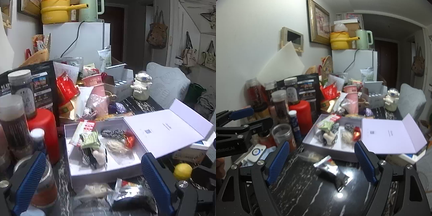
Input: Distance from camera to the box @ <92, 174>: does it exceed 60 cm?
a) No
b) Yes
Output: a)
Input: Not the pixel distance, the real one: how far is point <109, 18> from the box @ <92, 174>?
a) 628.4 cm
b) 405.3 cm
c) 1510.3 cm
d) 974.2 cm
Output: b)
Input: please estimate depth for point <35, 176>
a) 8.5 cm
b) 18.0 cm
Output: a)
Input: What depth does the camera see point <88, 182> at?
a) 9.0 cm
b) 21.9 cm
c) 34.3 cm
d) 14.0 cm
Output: c)
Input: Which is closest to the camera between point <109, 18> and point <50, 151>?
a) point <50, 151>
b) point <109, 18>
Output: a)
